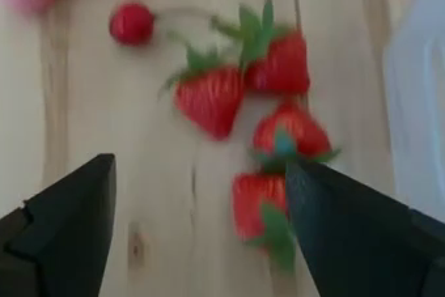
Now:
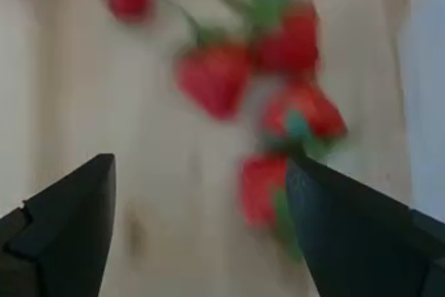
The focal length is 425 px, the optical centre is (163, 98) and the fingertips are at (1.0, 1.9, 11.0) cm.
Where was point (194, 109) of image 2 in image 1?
[191, 130]
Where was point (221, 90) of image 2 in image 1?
[217, 113]
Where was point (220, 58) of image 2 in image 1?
[216, 82]
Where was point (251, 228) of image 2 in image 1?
[244, 241]
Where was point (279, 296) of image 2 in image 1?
out of view
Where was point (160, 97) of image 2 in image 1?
[160, 119]
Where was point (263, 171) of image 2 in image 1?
[256, 188]
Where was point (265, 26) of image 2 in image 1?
[257, 53]
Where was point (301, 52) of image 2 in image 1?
[291, 77]
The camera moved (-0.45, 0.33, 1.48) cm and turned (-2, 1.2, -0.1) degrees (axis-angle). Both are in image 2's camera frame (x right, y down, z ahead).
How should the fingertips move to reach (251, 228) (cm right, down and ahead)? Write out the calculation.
Match in image 1: (244, 241)
Lens distortion: small
Corrected for the turn = (244, 241) rotated by (2, -1.2, 0.1) degrees = (234, 224)
Parallax in x = 234 - 251 = -17 px
Pixels from centre = 234 - 163 = 71 px
Depth = (focal length * move right - pixels from centre * move ahead) / parallax = (425 * (-0.45) - 71 * 1.48) / (-17) = (-191.25 - 105.08) / (-17) = -296.33 / (-17) = 17.4 cm
Right of the camera = (x - centre x) * depth / focal length = (251 - 163) * 17.4 / 425 = 3.6 cm
Down from the camera = (y - centre y) * depth / focal length = (228 - 98) * 17.4 / 425 = 5.3 cm
Offset = (right, down, depth) - fingertips = (3.6, 5.3, 17.4) - (1.0, 1.9, 11.0) = (2.6, 3.4, 6.4) cm
Between the fingers? no
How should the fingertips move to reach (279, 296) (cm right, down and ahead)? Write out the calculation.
Match in image 1: out of view, so can't triangulate
Estimated depth ≈ 17.3 cm
Right of the camera = (x - centre x) * depth / focal length = (279 - 163) * 17.3 / 425 = 4.7 cm
Down from the camera = (y - centre y) * depth / focal length = (296 - 98) * 17.3 / 425 = 8.1 cm
Offset = (right, down, depth) - fingertips = (4.7, 8.1, 17.3) - (1.0, 1.9, 11.0) = (3.7, 6.2, 6.3) cm
Between the fingers? no
